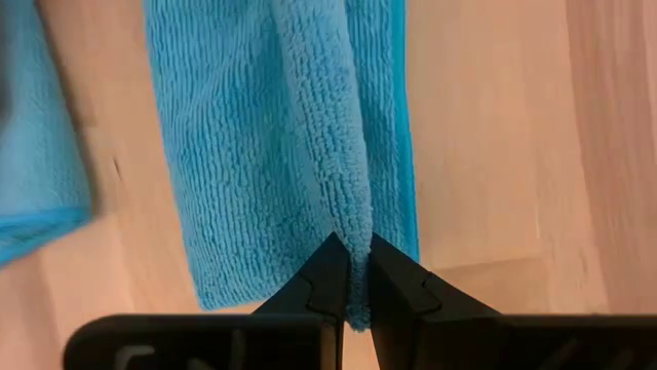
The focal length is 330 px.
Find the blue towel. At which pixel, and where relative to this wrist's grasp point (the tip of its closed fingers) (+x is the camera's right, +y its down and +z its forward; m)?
[236,134], offset (-0.047, -0.039, 0.021)

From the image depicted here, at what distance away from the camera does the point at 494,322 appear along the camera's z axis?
0.040 metres

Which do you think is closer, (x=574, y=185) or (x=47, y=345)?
(x=574, y=185)

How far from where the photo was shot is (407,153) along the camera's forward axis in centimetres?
13.0

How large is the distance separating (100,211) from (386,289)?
14.1 centimetres

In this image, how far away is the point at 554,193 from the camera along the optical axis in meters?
0.137

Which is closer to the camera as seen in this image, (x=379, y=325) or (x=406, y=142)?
(x=379, y=325)

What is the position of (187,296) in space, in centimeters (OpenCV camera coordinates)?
(-6.5, 5.1, 15.3)

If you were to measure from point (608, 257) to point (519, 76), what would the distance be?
0.084 metres

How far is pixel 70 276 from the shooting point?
0.157 m

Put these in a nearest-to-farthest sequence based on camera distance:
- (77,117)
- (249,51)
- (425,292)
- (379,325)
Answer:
1. (425,292)
2. (379,325)
3. (249,51)
4. (77,117)

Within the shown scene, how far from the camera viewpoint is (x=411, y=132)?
14.0 centimetres

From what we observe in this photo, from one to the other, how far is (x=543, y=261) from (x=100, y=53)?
8.38 inches

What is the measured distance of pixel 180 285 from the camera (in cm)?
15.3

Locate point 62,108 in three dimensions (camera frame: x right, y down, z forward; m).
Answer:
(-0.115, -0.034, 0.142)

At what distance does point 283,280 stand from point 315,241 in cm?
2.3

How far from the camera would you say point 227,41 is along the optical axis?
12.9cm

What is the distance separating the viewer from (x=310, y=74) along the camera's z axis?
0.347 ft
